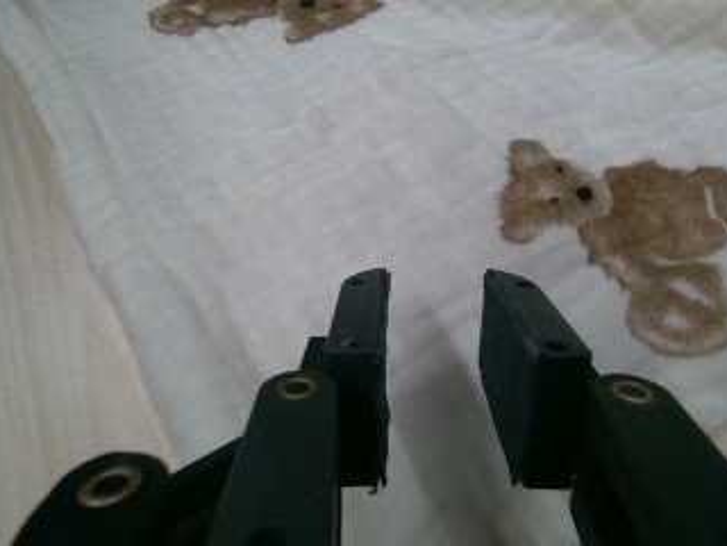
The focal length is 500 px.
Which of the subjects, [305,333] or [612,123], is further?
[612,123]

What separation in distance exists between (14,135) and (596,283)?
0.645 feet

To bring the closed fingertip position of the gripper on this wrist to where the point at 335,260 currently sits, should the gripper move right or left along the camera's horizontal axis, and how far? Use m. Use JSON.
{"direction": "left", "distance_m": 0.022}

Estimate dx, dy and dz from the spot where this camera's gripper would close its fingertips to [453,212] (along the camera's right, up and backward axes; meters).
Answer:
(0.013, 0.024, -0.033)

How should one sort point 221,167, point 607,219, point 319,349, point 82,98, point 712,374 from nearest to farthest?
point 319,349
point 712,374
point 607,219
point 221,167
point 82,98

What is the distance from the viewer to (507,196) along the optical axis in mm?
146

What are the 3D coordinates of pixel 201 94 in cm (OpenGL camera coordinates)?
(-5.7, 6.3, -17.7)

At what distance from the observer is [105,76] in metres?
0.19

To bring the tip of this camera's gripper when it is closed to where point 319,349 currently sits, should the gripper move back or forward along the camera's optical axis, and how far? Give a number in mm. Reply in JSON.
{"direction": "back", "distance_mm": 27}

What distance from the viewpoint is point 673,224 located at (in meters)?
0.14

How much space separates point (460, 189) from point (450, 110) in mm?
33

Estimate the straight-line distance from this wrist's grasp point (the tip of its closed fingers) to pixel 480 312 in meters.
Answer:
0.03

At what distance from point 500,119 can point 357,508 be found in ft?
0.41

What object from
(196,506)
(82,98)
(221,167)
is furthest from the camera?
(82,98)

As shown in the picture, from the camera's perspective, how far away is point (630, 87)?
162 mm

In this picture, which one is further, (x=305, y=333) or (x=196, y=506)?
(x=305, y=333)

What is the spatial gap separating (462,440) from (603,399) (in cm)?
5.7

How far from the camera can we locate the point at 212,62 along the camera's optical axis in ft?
0.61

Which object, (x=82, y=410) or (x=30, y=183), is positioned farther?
(x=30, y=183)

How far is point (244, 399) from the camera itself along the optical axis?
125 millimetres

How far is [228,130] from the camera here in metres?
0.17

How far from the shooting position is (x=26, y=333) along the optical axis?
0.457ft

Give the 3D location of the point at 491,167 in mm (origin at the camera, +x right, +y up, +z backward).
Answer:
(40, 33, -151)

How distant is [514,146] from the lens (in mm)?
154

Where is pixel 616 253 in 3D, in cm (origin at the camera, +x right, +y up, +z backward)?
(7.1, 0.5, -13.4)

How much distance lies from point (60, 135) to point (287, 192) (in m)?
0.09

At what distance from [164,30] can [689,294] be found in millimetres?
205
